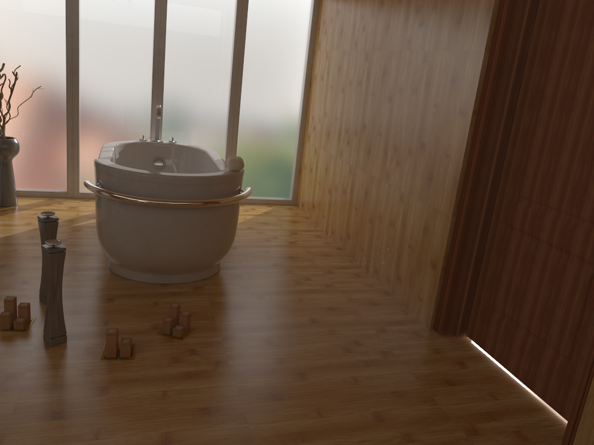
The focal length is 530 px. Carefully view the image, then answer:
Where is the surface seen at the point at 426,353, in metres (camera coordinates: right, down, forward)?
(0.65, 0.67, 2.68)

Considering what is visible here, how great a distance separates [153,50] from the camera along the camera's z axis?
452 cm

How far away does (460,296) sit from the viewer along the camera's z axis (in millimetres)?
2859

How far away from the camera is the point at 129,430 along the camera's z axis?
6.24 feet

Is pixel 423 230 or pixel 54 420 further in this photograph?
pixel 423 230

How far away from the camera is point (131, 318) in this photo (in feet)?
8.84

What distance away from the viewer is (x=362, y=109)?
12.7 ft

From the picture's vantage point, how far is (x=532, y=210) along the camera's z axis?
2442 millimetres

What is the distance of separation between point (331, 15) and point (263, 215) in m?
1.83

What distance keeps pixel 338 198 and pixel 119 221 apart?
1.89 m

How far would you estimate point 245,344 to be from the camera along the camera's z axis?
257 centimetres

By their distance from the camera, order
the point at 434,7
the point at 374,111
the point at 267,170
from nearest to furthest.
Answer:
the point at 434,7 < the point at 374,111 < the point at 267,170

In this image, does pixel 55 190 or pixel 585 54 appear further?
pixel 55 190

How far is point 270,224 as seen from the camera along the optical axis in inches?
180

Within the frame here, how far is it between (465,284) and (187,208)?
1552 millimetres

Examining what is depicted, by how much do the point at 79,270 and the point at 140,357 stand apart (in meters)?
1.09

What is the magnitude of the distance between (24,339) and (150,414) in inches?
32.0

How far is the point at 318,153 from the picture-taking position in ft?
15.5

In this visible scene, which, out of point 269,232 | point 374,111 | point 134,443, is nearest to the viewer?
point 134,443

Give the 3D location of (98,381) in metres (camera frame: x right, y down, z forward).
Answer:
(-0.81, 0.65, 2.16)

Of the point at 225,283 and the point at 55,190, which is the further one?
the point at 55,190

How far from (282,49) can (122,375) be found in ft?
11.5

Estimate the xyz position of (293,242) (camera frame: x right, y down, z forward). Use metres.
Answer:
(-0.03, 0.16, 4.18)
